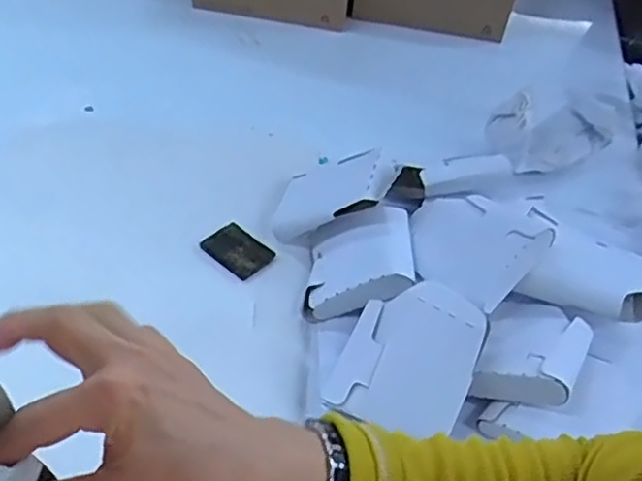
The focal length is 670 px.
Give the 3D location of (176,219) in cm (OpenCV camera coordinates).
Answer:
(-16.2, -2.3, 74.7)

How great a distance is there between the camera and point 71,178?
795mm

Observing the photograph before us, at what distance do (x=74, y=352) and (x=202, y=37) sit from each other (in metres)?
0.842

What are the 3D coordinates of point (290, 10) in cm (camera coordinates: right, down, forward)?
(-4.9, -36.9, 107.4)

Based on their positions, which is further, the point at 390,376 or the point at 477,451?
the point at 390,376

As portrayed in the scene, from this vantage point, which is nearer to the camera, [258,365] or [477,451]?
[477,451]

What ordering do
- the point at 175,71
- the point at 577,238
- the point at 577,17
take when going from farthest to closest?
the point at 577,17 > the point at 175,71 > the point at 577,238

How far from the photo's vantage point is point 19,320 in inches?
11.89

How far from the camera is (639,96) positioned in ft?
3.172

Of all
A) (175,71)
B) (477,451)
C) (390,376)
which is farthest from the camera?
(175,71)

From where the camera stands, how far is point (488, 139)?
2.837ft

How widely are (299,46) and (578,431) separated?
683mm

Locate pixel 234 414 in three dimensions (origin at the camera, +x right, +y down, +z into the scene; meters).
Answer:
(-0.040, 0.080, 0.309)

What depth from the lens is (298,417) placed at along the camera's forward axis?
618 millimetres

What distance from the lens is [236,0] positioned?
3.581 ft

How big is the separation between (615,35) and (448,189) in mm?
602

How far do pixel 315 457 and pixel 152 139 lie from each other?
25.30 inches

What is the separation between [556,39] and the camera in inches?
44.80

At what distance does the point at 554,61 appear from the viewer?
1.097 m

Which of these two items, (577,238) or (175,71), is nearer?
(577,238)

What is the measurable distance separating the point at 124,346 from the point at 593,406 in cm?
46.6

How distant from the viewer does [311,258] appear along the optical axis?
72.9 centimetres

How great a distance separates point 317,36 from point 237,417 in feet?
2.694
